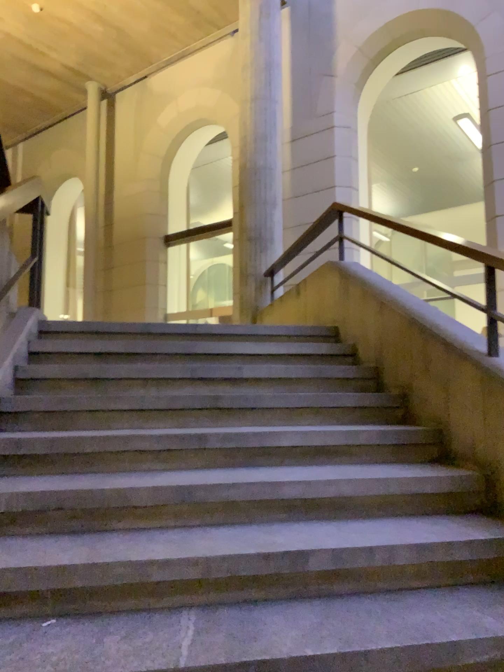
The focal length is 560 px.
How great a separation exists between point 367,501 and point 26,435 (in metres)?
1.39

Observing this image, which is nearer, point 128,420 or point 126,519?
point 126,519

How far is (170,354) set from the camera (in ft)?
10.5

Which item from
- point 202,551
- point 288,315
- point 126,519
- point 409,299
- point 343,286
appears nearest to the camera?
point 202,551

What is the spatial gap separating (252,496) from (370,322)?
1.58m

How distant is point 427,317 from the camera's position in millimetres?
2756

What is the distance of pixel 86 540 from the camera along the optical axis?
1.72m

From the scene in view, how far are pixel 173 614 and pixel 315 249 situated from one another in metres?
3.44

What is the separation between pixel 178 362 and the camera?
123 inches

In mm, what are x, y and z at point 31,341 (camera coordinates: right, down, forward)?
(-1224, 70, 3141)

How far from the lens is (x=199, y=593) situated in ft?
5.45

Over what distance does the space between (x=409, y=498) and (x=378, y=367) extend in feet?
3.68

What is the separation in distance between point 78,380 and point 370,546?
1.67 meters

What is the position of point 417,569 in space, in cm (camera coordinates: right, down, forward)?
(54, 78, 182)

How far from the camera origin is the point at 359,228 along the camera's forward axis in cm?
401

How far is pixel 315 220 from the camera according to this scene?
4531 mm

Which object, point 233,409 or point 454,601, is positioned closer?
point 454,601

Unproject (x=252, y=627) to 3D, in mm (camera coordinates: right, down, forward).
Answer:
(3, 785, 1480)

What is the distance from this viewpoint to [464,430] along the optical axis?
7.65ft

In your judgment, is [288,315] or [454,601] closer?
[454,601]

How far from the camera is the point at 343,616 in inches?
61.3

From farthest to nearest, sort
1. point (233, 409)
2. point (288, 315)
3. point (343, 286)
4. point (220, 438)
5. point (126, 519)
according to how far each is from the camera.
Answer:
point (288, 315), point (343, 286), point (233, 409), point (220, 438), point (126, 519)

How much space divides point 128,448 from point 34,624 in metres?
0.90
